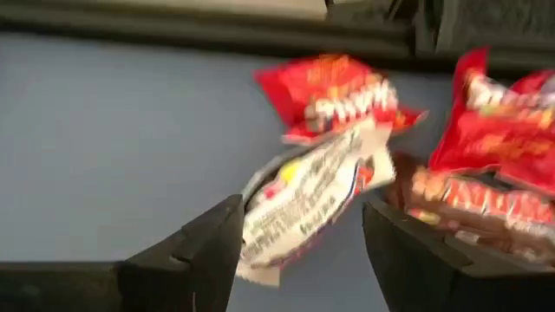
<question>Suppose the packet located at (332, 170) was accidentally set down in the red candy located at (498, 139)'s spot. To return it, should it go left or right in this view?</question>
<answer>left</answer>
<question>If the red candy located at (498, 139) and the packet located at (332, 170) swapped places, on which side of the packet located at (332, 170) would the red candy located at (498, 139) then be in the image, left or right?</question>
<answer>left</answer>
